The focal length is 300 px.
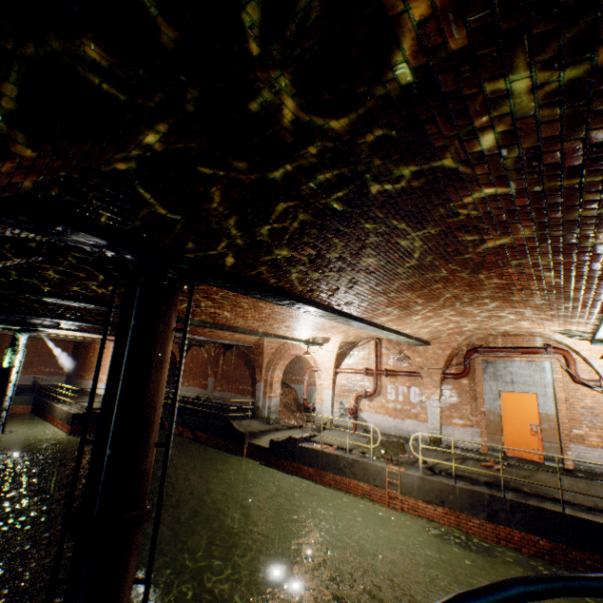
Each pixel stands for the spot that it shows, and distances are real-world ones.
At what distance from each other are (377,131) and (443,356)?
11.1m

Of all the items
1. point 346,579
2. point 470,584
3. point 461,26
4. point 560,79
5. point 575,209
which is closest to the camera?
point 461,26

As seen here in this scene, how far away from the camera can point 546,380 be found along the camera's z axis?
394 inches

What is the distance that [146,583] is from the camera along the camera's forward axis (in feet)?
16.9

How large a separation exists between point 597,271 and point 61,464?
76.5ft

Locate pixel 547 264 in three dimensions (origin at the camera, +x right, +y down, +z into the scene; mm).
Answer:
(3281, -488, 4055)

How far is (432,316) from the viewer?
26.9ft

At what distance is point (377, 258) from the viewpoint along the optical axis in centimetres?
462

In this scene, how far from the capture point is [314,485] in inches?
481

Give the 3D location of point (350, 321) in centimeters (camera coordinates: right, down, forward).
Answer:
(122, 51, 752)

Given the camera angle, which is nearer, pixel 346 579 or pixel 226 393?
pixel 346 579

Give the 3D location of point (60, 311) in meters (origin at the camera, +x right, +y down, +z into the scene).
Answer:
(-8.42, 0.35, 10.65)

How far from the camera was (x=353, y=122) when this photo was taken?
85.3 inches

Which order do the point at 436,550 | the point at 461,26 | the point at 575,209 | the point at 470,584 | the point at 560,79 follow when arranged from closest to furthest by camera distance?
the point at 461,26 → the point at 560,79 → the point at 575,209 → the point at 470,584 → the point at 436,550

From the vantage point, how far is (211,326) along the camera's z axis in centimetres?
1010

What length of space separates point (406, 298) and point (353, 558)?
391 inches

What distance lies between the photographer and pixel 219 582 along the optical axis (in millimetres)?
11763

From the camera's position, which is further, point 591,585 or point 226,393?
point 226,393

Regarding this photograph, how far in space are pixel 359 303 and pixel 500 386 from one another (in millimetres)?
7642

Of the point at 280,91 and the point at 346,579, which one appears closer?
the point at 280,91

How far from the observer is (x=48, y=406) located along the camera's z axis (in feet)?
67.6

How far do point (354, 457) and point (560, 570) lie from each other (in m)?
5.96

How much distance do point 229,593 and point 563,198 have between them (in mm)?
15308
